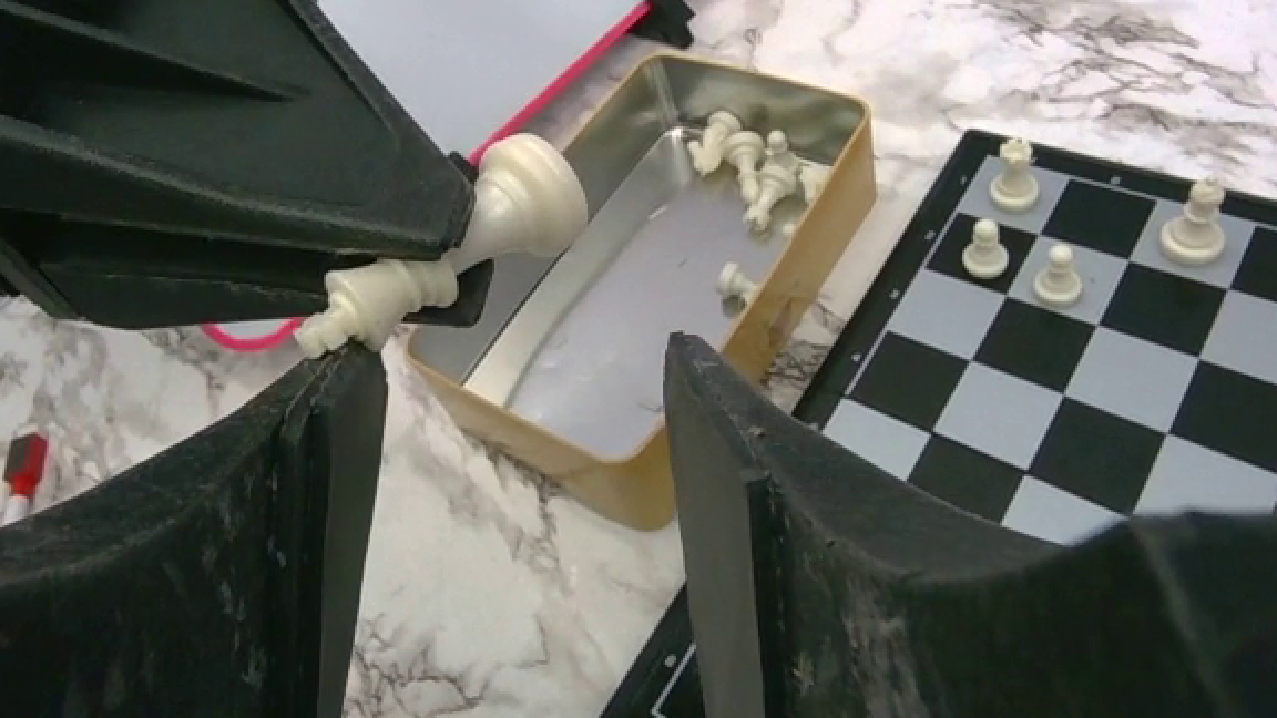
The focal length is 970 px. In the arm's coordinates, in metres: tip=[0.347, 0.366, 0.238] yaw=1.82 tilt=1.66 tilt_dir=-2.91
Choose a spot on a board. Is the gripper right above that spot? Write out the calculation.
Board: pixel (1216, 393)
Where the gripper would land: (518, 355)
Gap right in the picture ~ 0.172 m
Gap up in the picture ~ 0.090 m (as if seen from straight overhead; perspective puts the point's pixel below the landing spot)
Picture right, in the arm's axes = (cos(yaw), sin(yaw)) = (cos(1.82), sin(1.82)) = (-0.247, 0.969)
Picture up, in the arm's axes = (-sin(yaw), cos(yaw)) = (-0.969, -0.247)
Move = gap right * picture right + gap up * picture up = 0.172 * (-0.247, 0.969) + 0.090 * (-0.969, -0.247) = (-0.130, 0.144) m
New position = tip + move = (0.347, 0.366) + (-0.130, 0.144) = (0.217, 0.510) m
Length of the move = sqrt((-0.130)**2 + 0.144**2) = 0.194 m
Lined up (within 0.02 m)? 0.194 >= 0.02, so no
